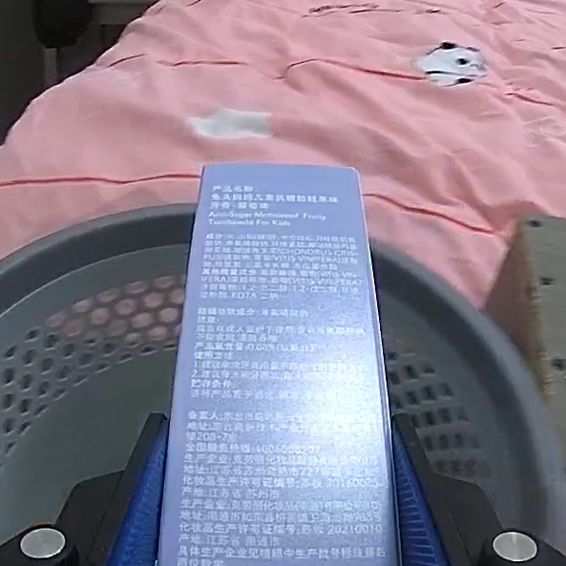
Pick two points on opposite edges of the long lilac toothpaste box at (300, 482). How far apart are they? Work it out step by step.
True size ≈ 4.1 cm
Opposite edges: (165, 482), (390, 482)
Size in pixels = 390 − 165 = 225 px
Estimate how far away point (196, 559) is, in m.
0.093
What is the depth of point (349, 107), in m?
0.549
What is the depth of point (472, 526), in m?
0.083
